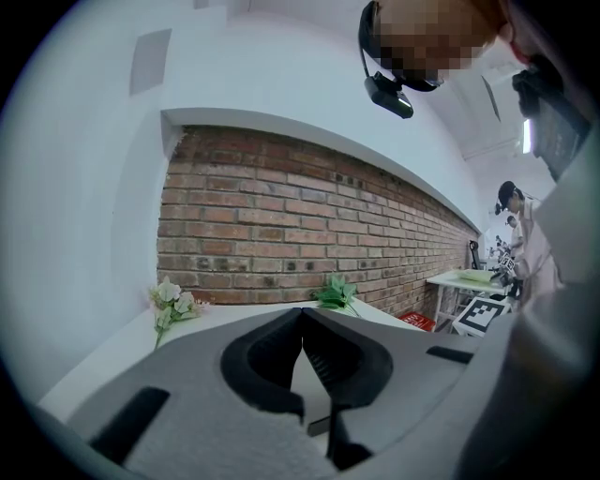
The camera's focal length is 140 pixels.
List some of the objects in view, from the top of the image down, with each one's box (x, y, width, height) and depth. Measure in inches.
green leafy plant: [313, 276, 47, 41], 19.1 in
white artificial flower: [174, 292, 20, 21], 12.0 in

